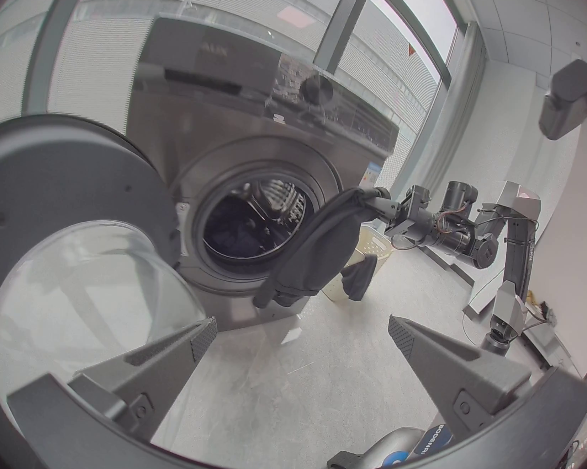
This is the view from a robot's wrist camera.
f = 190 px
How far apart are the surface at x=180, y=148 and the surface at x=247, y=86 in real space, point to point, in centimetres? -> 14.0
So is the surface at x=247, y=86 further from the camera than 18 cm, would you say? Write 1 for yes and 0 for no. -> 1
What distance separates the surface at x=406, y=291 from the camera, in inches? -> 49.6
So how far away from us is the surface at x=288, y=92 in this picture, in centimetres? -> 25.6
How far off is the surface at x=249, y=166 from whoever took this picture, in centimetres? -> 32.7
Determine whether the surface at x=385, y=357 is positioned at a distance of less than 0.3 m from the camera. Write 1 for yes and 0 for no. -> 0
